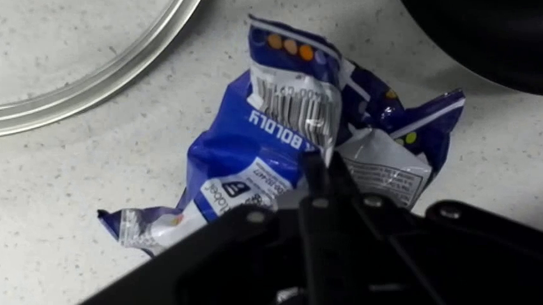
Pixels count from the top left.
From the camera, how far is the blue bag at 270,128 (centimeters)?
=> 16.7 centimeters, roughly.
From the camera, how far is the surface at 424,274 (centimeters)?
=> 9.4 centimeters, roughly.
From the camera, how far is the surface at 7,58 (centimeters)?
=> 21.6 centimeters, roughly.
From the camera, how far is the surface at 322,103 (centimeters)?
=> 16.0 centimeters, roughly.
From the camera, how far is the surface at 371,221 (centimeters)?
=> 11.8 centimeters, roughly.
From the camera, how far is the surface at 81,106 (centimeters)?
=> 23.0 centimeters, roughly.
